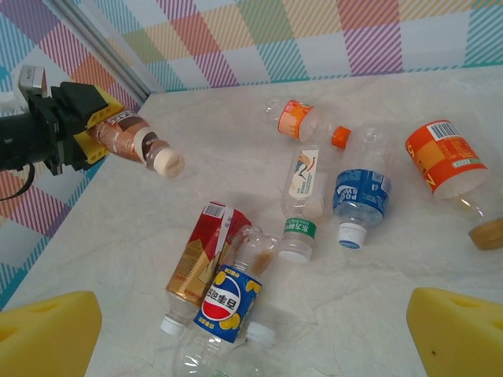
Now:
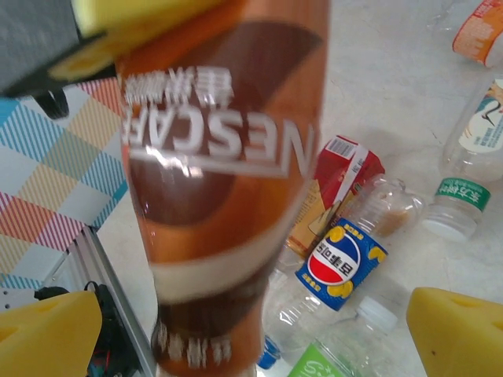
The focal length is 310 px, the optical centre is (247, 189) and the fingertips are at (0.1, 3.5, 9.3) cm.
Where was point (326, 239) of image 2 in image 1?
[213, 285]
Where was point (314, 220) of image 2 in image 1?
[202, 271]
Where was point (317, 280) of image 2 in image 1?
[210, 319]
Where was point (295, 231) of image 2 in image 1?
[188, 284]
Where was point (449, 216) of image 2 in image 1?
[293, 245]
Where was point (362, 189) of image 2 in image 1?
[234, 239]
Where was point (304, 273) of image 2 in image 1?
[200, 317]
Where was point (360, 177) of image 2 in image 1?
[231, 230]
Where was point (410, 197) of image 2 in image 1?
[269, 238]
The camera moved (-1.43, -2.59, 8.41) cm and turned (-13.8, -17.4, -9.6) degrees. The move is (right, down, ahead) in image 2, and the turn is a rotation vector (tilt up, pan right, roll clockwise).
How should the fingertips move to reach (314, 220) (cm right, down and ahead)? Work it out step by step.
In image 1: (202, 271)
Lens distortion: small
Without the rotation = (202, 271) rotated by (13.8, 17.4, 9.6) degrees = (290, 194)
Shift in y = 194 - 220 = -26 px
Pixels from centre = 194 - 189 = 5 px
Depth = (focal length · move down - pixels from centre · move ahead) / shift = (310 · (-2.59) - 5 · 8.41) / (-26) = (-802.9 - 42.05) / (-26) = -844.95 / (-26) = 32.5 cm
Right of the camera = (x - centre x) · depth / focal length = (314 - 247) · 32.5 / 310 = 7.0 cm
Down from the camera = (y - centre y) · depth / focal length = (220 - 189) · 32.5 / 310 = 3.2 cm
From the fingertips = (right, down, depth) - fingertips = (7.0, 3.2, 32.5) - (0.1, 3.5, 9.3) = (6.9, -0.3, 23.2) cm
Between the fingers? no
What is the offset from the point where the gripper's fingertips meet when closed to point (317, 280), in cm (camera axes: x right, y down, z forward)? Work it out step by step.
In image 1: (210, 319)
Lens distortion: small
Without the rotation = (210, 319) rotated by (13.8, 17.4, 9.6) degrees = (290, 238)
Shift in y = 238 - 280 = -42 px
Pixels from centre = 238 - 189 = 49 px
Depth = (focal length · move down - pixels from centre · move ahead) / shift = (310 · (-2.59) - 49 · 8.41) / (-42) = (-802.9 - 412.09) / (-42) = -1214.99 / (-42) = 28.9 cm
Right of the camera = (x - centre x) · depth / focal length = (317 - 247) · 28.9 / 310 = 6.5 cm
Down from the camera = (y - centre y) · depth / focal length = (280 - 189) · 28.9 / 310 = 8.5 cm
From the fingertips = (right, down, depth) - fingertips = (6.5, 8.5, 28.9) - (0.1, 3.5, 9.3) = (6.4, 5.0, 19.6) cm
Between the fingers? no
